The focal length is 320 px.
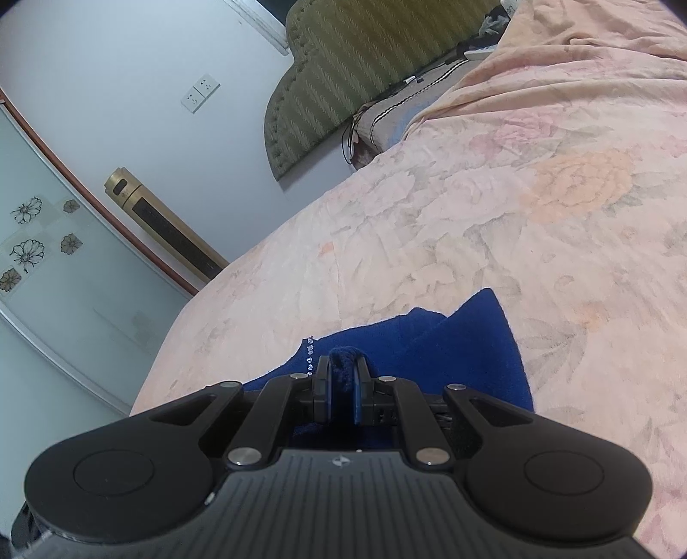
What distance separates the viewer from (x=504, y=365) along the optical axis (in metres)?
0.140

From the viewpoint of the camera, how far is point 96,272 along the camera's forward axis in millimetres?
1091

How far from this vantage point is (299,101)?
1.126 meters

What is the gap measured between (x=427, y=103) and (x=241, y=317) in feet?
2.225

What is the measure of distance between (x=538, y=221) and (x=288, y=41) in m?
1.289

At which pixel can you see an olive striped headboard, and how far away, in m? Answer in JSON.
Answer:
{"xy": [344, 73], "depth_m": 1.077}

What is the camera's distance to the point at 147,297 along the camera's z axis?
1.300m

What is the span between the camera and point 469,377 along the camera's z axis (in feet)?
0.494

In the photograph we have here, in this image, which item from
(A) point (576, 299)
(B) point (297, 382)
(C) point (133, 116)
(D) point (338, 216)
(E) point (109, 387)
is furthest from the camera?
(C) point (133, 116)

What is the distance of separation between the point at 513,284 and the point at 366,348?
0.116m

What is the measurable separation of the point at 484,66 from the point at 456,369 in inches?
20.15

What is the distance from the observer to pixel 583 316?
140 mm

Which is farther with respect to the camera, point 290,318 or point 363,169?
point 363,169

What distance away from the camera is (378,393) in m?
0.101

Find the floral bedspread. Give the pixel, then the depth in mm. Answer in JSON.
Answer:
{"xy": [494, 207], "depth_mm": 245}

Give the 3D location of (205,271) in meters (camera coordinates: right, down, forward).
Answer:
(-0.565, -0.068, 1.246)

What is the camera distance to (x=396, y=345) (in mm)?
213

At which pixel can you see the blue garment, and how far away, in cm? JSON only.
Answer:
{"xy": [472, 344], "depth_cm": 15.7}

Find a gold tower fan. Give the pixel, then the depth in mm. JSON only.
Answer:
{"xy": [163, 228], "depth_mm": 1130}

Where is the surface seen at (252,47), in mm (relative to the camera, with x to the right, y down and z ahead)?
(-371, -1000, 1013)

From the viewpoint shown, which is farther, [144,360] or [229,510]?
[144,360]
